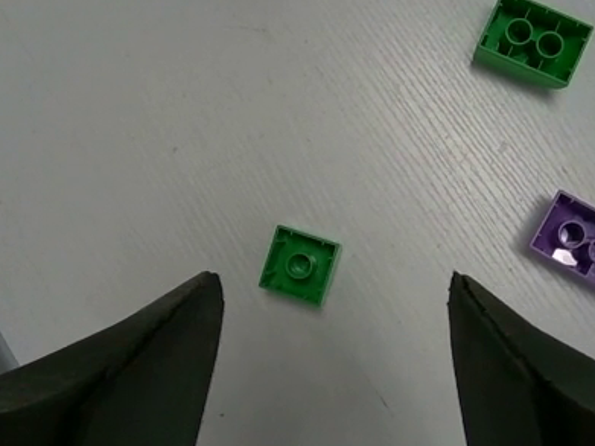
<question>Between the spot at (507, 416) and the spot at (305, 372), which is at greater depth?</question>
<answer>The spot at (305, 372).</answer>
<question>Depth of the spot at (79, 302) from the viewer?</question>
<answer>33.2 centimeters.</answer>
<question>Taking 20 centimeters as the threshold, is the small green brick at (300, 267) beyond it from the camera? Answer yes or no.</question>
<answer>Yes.</answer>
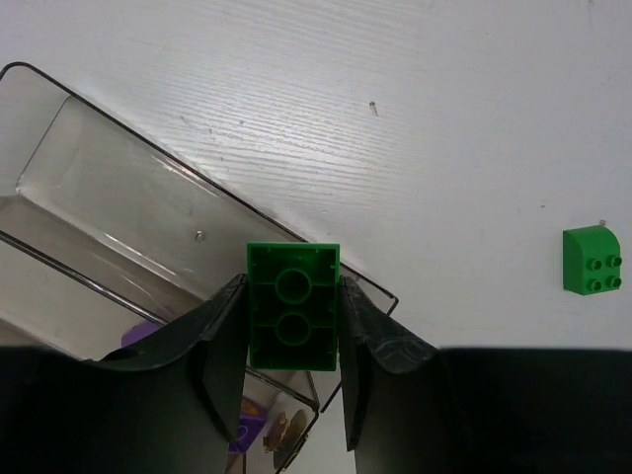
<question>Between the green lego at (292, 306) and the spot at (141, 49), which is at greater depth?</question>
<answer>The spot at (141, 49).</answer>
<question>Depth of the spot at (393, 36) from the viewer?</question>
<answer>25.7 centimeters.</answer>
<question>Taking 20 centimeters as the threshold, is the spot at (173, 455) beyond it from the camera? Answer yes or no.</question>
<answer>No.</answer>
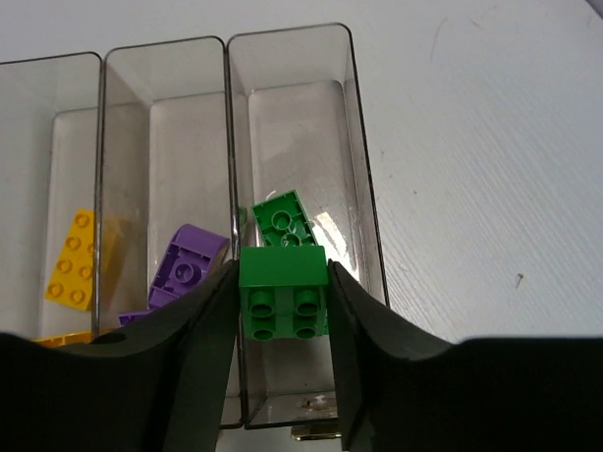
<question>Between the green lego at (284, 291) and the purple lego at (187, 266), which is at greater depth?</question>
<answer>The purple lego.</answer>
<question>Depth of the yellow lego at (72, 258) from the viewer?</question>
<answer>25.5 centimeters.</answer>
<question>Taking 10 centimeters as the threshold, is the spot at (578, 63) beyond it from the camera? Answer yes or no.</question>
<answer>Yes.</answer>
